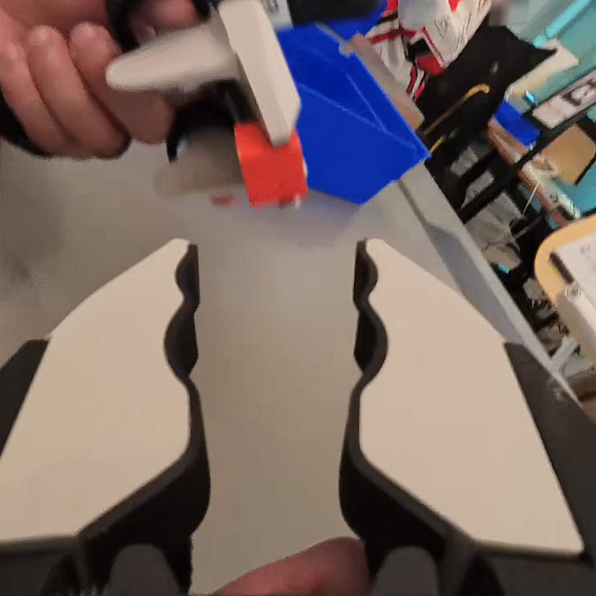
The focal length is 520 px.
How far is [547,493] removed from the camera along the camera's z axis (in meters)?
0.069

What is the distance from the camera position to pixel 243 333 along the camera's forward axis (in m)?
0.360

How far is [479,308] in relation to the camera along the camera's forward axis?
0.719 metres

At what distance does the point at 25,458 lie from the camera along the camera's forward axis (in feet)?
0.230

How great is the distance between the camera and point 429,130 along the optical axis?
5.422 ft
